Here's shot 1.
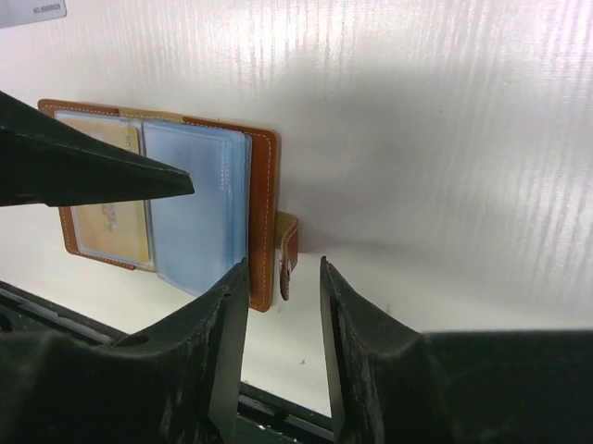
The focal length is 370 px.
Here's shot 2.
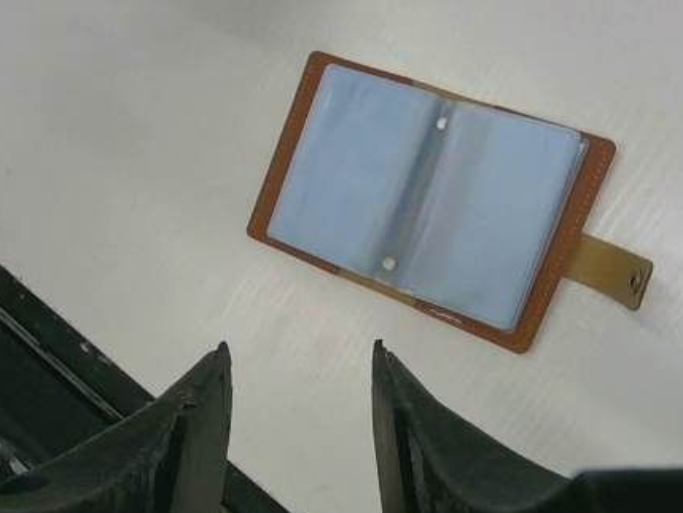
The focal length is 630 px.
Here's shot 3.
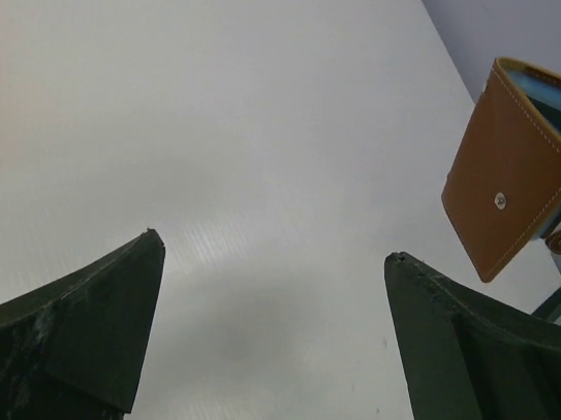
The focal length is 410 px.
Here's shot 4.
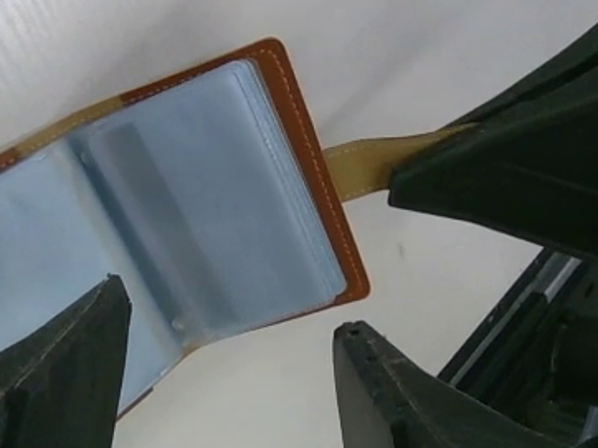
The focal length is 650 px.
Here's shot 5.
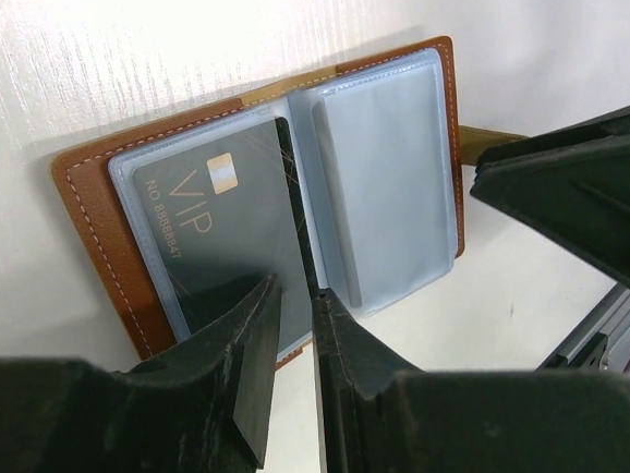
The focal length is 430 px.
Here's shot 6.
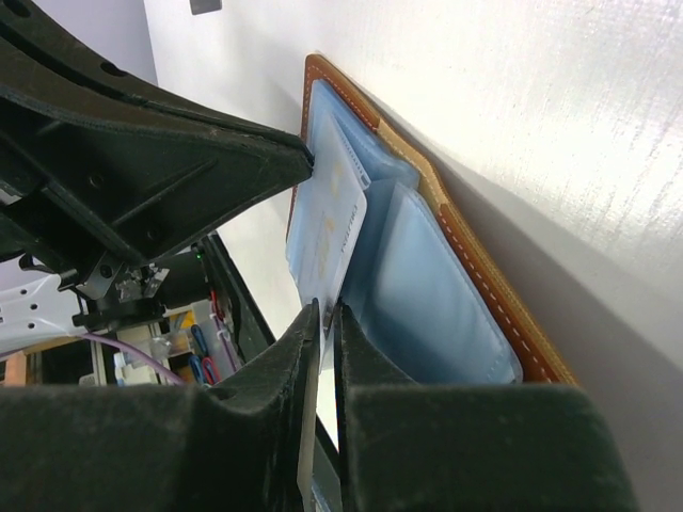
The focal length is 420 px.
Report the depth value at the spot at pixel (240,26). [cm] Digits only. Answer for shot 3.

47.1

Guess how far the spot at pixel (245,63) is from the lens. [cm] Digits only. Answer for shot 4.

19.8

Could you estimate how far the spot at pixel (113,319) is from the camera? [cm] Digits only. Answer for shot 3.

11.0

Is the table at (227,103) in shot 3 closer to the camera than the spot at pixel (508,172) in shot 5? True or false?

false

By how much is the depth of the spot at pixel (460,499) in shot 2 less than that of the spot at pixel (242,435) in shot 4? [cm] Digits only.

21.7

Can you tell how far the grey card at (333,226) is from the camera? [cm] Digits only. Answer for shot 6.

14.0

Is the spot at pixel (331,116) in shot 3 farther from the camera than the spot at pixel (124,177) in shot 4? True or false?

true

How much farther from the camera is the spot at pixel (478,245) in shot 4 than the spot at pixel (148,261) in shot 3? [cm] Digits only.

26.9

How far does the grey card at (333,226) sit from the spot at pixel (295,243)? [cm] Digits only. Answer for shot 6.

5.3

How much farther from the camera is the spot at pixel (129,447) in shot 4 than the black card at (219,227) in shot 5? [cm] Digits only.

10.8

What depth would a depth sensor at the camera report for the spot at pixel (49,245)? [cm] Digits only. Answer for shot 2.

39.0

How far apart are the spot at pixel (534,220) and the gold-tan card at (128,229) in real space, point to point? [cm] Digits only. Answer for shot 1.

21.3

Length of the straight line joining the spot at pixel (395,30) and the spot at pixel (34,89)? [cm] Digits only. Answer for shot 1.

23.7

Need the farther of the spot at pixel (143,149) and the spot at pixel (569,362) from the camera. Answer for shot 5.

spot at pixel (569,362)

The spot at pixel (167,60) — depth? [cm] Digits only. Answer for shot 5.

12.1

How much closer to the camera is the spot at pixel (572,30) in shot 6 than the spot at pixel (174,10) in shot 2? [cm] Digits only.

28.7

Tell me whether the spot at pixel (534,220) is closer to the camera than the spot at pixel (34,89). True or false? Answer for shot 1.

true

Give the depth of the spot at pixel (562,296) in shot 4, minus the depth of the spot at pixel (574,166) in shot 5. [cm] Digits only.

32.2

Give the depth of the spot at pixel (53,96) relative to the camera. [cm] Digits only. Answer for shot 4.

21.4

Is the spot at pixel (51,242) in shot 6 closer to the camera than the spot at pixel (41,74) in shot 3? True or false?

true

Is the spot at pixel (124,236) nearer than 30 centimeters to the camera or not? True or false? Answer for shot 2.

false

